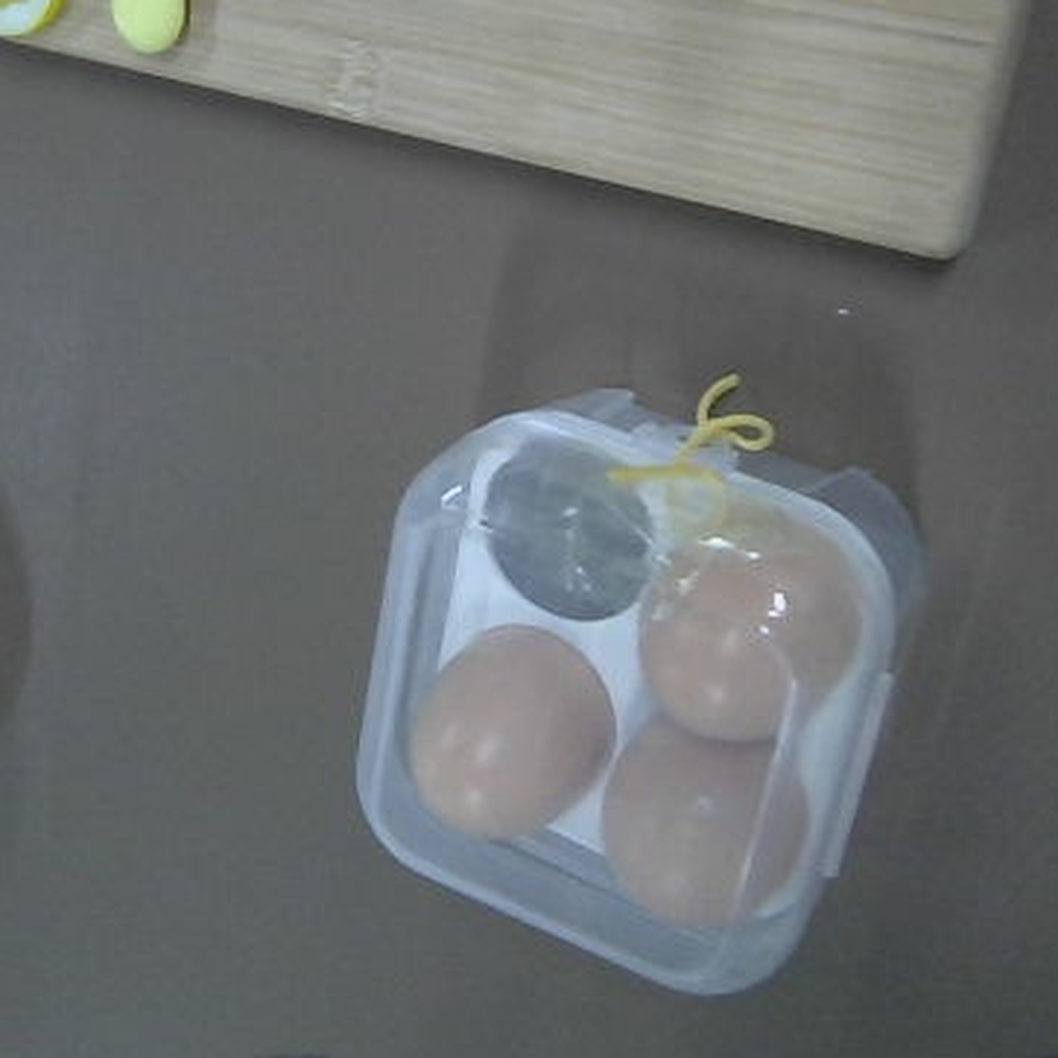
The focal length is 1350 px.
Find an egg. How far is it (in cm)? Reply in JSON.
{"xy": [515, 729], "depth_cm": 29.1}
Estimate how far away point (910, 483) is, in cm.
29.0
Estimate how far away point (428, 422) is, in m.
0.347
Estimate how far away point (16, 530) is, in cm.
43.1
